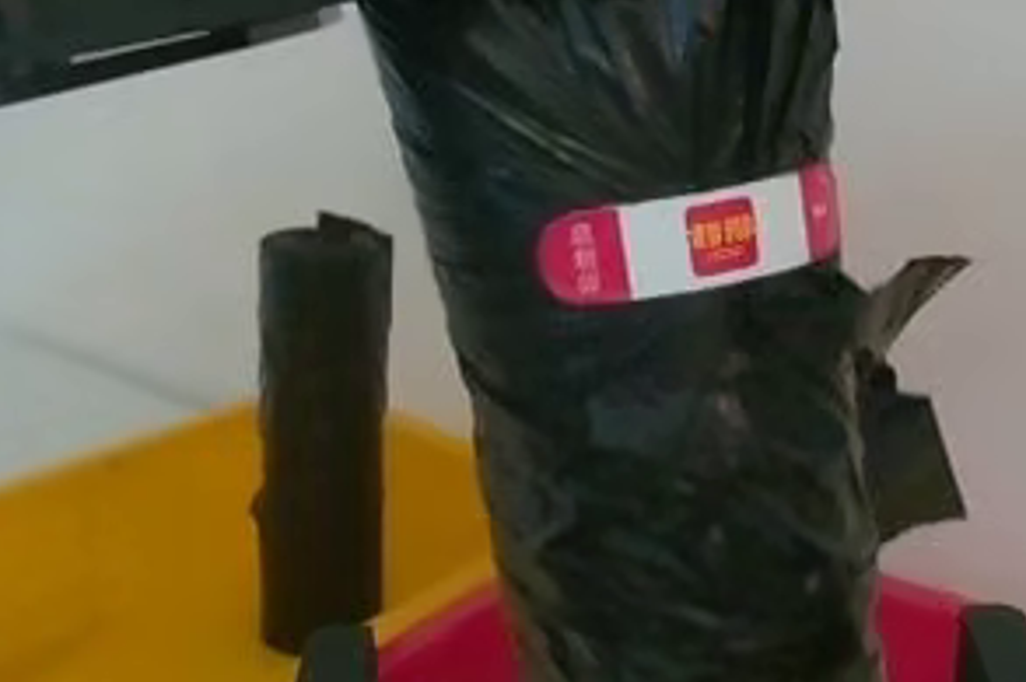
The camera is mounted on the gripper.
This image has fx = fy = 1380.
Question: How long is the red-and-white label at (684, 243) physically?
A) 3.3 cm
B) 1.9 cm
Answer: A

Question: Which is farther from the spot the photo was taken from, the slimmer roll at (327, 278) or the garbage bag at (684, 494)?
A) the slimmer roll
B) the garbage bag
Answer: A

